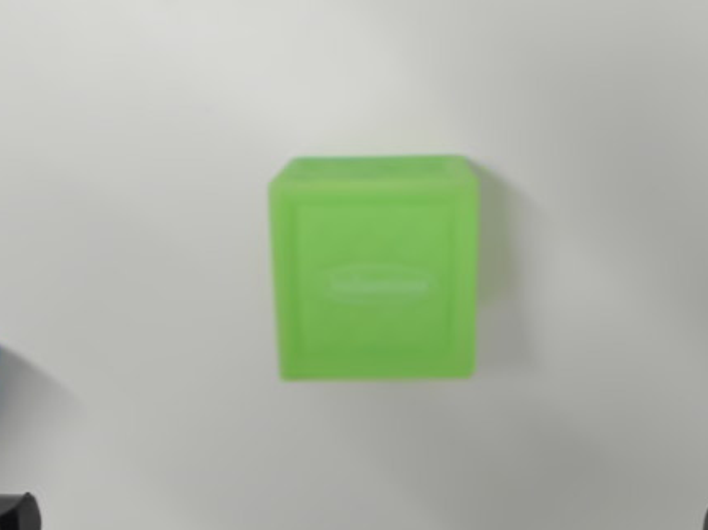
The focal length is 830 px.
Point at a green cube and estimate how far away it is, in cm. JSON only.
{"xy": [373, 235], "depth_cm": 21.7}
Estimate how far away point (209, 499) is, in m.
0.29
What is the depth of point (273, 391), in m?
0.28
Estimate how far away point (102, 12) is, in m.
0.25
